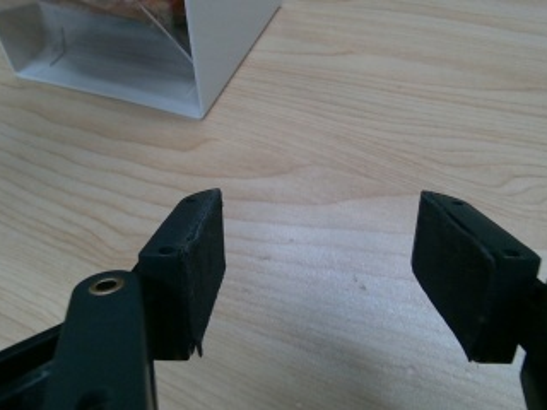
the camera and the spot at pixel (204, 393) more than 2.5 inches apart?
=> Yes
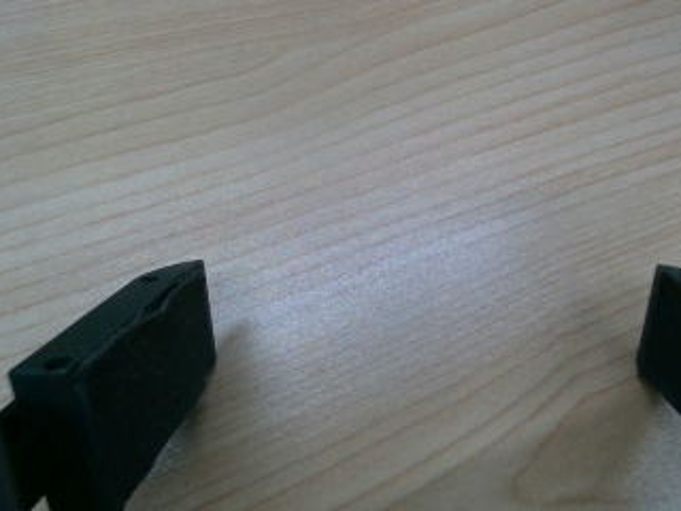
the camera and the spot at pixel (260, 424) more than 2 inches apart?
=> Yes
